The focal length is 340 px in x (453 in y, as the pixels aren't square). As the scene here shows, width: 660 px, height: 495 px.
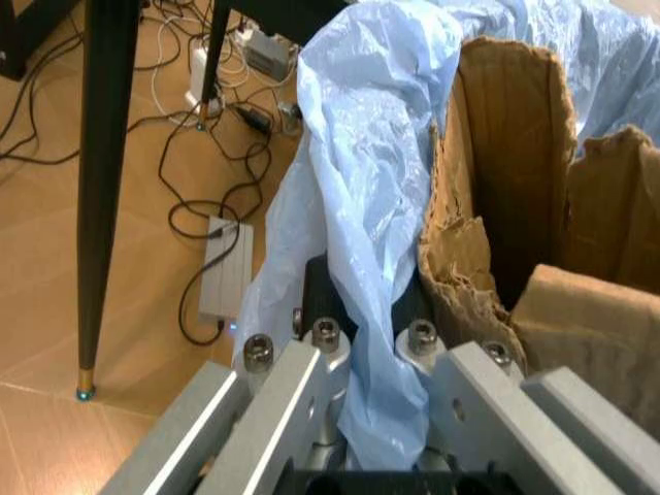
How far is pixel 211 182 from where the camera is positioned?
3.635 feet

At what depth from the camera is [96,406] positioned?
27.85 inches

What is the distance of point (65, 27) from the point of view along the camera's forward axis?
1153 mm

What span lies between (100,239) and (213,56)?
706 millimetres

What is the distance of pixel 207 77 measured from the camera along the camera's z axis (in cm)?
107.5

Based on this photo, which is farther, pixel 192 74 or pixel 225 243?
pixel 192 74

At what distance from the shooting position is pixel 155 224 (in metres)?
0.956

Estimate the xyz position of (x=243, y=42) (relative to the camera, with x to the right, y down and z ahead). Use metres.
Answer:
(-0.380, -0.725, 1.494)

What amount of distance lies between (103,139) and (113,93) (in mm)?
51

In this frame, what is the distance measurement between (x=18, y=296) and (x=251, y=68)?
107.8 centimetres

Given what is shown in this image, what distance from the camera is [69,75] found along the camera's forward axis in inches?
42.14

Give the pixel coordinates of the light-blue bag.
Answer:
(357, 206)

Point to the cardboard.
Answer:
(506, 196)

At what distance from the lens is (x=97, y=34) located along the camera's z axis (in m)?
0.325

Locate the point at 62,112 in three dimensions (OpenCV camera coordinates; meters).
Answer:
(-0.808, -0.329, 1.000)

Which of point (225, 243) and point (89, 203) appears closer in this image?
point (89, 203)

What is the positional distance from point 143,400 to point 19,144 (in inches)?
25.87

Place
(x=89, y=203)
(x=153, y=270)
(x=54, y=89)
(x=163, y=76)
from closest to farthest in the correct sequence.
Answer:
(x=89, y=203) → (x=153, y=270) → (x=54, y=89) → (x=163, y=76)

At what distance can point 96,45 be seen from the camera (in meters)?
0.332
